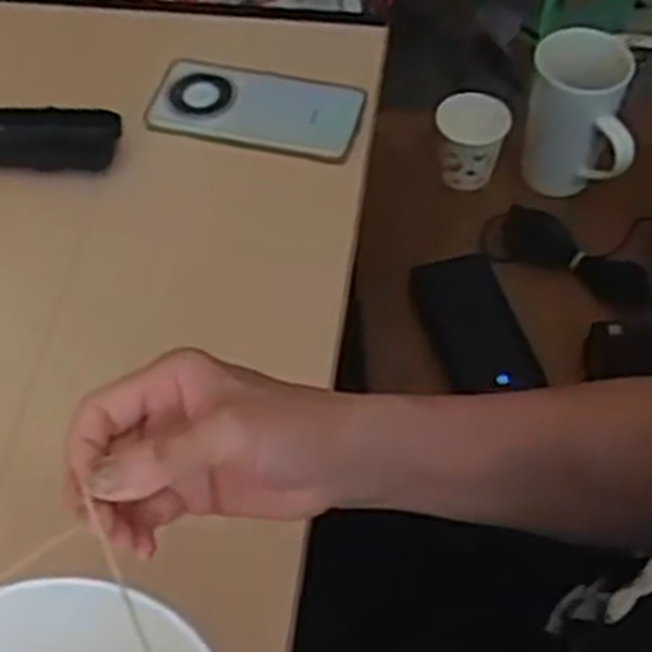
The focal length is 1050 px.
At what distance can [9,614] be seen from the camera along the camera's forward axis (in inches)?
18.05

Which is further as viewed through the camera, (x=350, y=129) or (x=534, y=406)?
(x=350, y=129)

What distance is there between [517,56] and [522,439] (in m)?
1.52

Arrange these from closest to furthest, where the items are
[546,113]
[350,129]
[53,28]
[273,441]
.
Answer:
[273,441]
[350,129]
[53,28]
[546,113]

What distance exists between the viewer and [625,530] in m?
0.52

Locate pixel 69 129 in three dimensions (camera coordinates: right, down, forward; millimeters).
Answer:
(-202, -155, 821)

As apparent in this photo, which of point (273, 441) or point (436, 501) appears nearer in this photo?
point (273, 441)

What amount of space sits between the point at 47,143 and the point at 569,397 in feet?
1.58

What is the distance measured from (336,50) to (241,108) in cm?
10.5

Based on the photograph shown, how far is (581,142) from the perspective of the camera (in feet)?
3.45

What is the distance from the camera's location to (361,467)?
48.0 centimetres

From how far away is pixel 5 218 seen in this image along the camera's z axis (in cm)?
91.7

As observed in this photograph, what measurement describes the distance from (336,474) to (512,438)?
0.298 feet

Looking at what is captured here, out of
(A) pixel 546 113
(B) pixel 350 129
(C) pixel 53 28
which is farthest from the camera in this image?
(A) pixel 546 113

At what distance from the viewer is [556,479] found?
51.0cm

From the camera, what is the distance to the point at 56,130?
81.9 cm

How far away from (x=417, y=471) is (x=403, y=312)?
499 millimetres

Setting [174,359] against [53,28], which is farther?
[53,28]

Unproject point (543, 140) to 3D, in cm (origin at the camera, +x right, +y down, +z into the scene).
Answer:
(21.6, -18.4, 106.2)

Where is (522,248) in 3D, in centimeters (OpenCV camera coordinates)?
(19.4, -7.6, 104.8)

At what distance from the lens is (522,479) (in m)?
0.51

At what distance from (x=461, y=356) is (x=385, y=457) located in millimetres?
451

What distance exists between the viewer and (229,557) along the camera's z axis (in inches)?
25.40
